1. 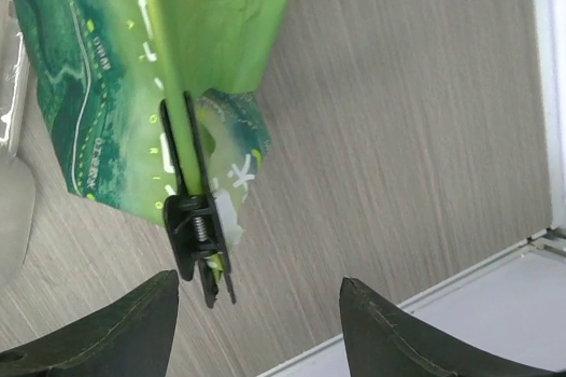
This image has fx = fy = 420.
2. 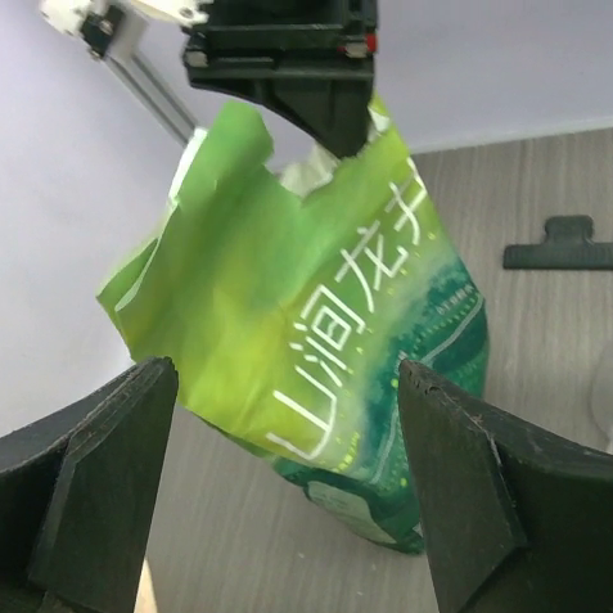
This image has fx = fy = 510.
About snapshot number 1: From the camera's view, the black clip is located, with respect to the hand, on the left.
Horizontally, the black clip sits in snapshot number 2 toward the right.
